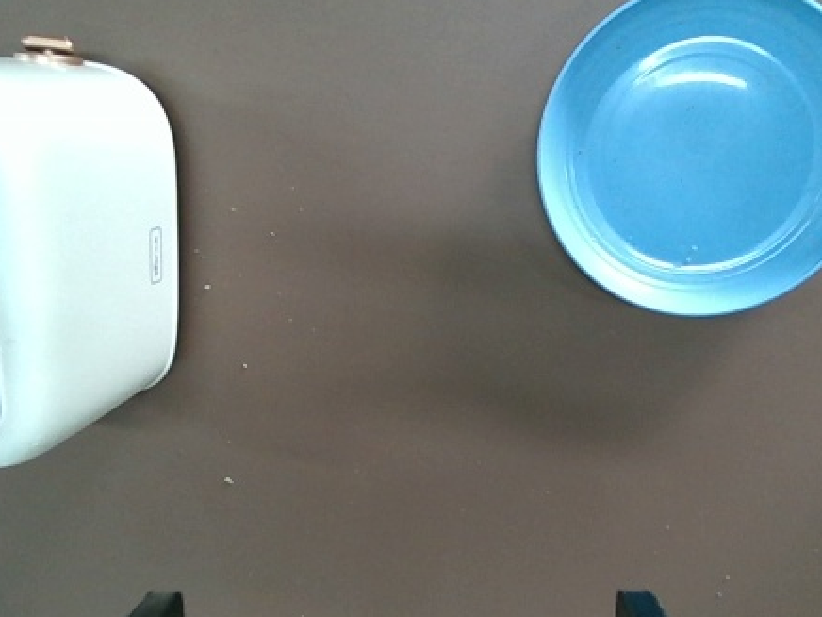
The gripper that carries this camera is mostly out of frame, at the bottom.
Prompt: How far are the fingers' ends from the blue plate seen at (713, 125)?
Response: ~38.1 centimeters

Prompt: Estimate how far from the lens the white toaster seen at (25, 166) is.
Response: ~36.2 centimeters

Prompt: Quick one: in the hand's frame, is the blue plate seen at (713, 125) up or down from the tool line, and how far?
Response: Up: 16.3 centimeters

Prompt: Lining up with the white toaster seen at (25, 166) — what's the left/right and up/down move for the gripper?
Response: Left: 20.2 centimeters and up: 12.6 centimeters

